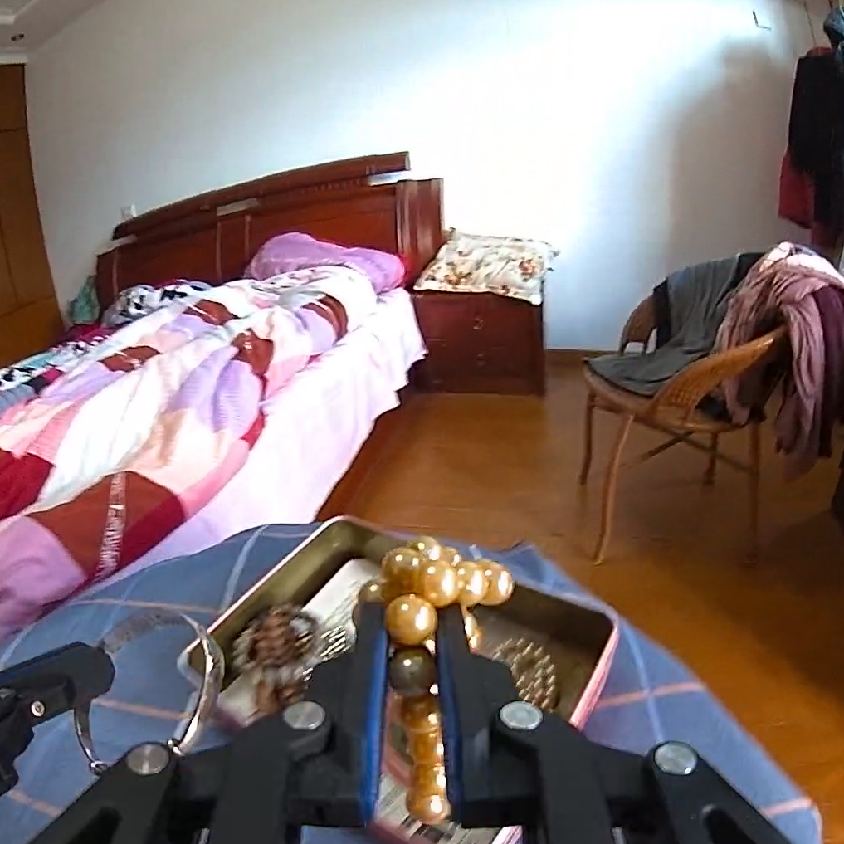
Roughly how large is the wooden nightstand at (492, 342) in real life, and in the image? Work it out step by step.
Physical span ≈ 48.3 cm
Endpoints: (426, 341), (543, 344)
Span in pixels = sqrt((543 - 426)^2 + (344 - 341)^2) = 117 px
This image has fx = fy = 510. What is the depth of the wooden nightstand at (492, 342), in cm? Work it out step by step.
Distance from the camera = focal length * physical span / span in pixels = 510 * 48.3 / 117 = 210.5 cm
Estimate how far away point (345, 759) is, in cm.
7.0
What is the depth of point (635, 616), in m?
1.051
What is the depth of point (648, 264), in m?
1.970
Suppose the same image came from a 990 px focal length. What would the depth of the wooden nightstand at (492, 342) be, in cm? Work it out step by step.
Distance from the camera = focal length * physical span / span in pixels = 990 * 48.3 / 117 = 408.7 cm
